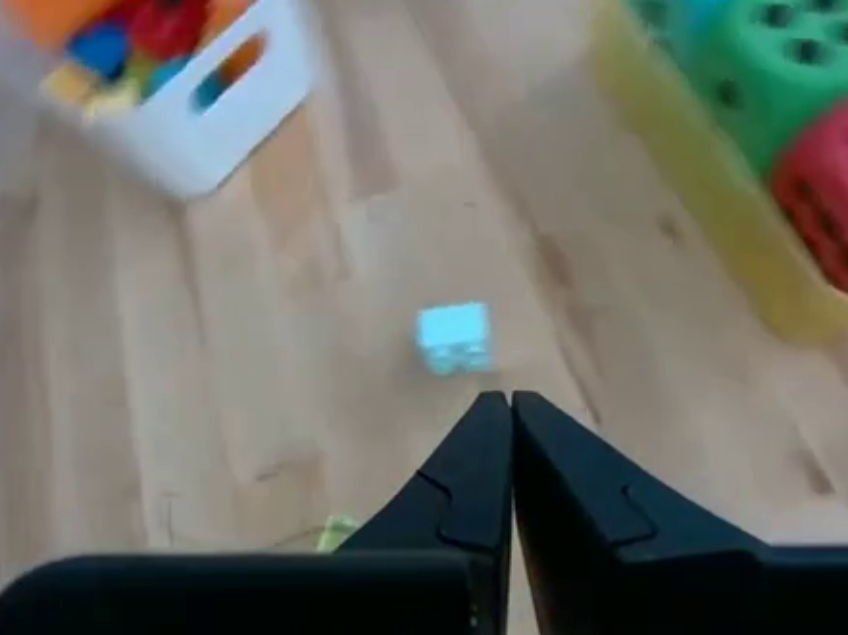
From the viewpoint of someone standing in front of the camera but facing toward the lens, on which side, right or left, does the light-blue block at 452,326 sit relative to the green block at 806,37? right
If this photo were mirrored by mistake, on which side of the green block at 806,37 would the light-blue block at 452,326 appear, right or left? right
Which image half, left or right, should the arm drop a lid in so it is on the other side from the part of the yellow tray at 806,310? left
